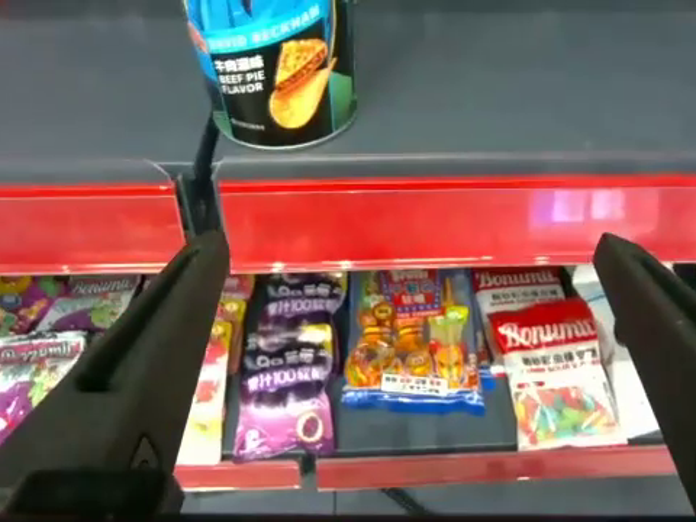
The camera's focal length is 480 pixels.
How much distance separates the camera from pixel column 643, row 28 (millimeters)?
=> It's roughly 265 mm from the lens.
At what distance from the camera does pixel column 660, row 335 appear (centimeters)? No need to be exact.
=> Its depth is about 10 cm.
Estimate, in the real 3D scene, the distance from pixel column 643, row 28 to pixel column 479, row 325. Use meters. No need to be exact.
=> Somewhere around 0.39 m.
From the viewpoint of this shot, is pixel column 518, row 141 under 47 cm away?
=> Yes
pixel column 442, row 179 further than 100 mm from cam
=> Yes
